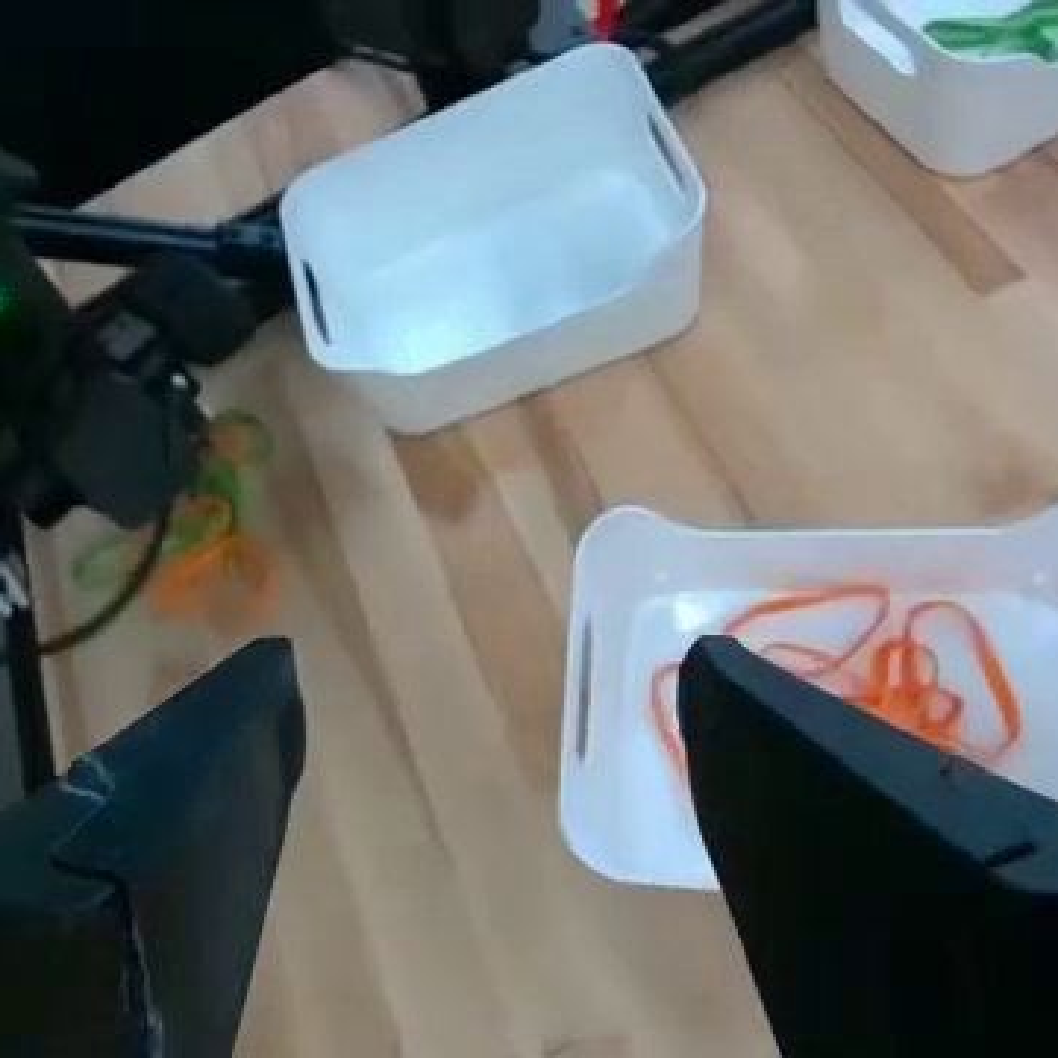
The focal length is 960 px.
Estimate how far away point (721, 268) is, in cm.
49.7
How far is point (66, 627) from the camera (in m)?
0.54
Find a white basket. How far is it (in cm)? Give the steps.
Pixel: (495, 233)
Opposite edges: (437, 115), (558, 380)
Apparent size = √((558 − 437)² + (380 − 115)²) = 291 px
True size ≈ 15.4 cm
Depth = focal length × true size / apparent size = 960 × 15.4 / 291 = 50.8 cm
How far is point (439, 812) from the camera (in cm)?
42.9
